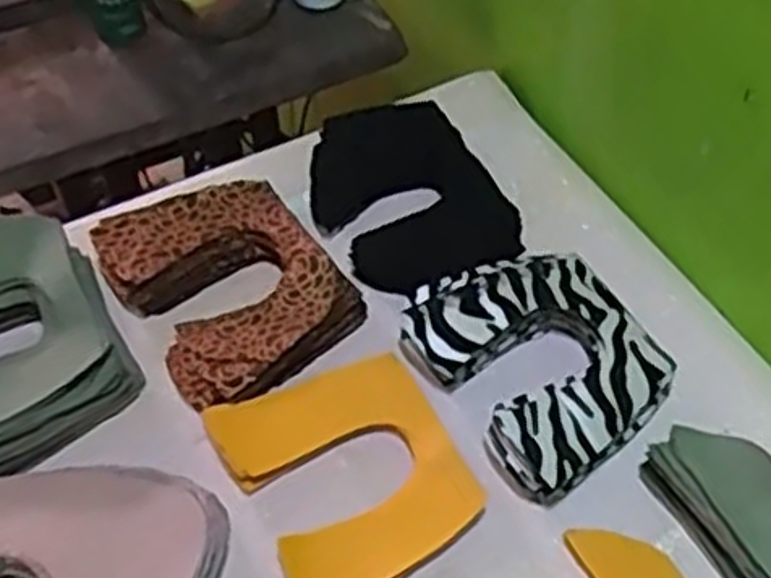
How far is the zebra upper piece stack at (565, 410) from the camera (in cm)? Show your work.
Opposite edges: (426, 284), (587, 479)
Physical size ~ 16.4 cm
Size in the image = sqrt((587 - 426)**2 + (479 - 284)**2) = 253 px
Focal length ~ 1040 px
Distance from the camera = focal length * physical size / size in the image = 1040 * 16.4 / 253 = 67.4 cm
